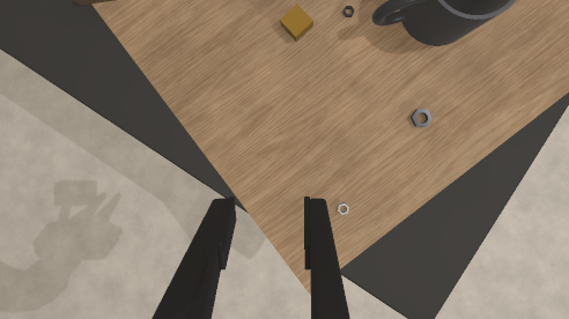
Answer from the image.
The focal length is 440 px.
how much further does the gripper need to advance to be level with the nut seen at (426, 115)
26.8 cm

Operator question: is the nut seen at (426, 115) to the gripper's left in this view? Return a boolean.
false

Compute the lateral displacement of the nut seen at (350, 8) from the center of the fingertips.
5.3 cm to the right

Is the robot's tool lined up with the block seen at (296, 22), allowing 2.6 cm of error? Return a boolean.
true

Before grasping the surface at (186, 88), should you move the gripper right? Return a boolean.
false

Does reaching the surface at (518, 133) mean moving the hand left or right?
right

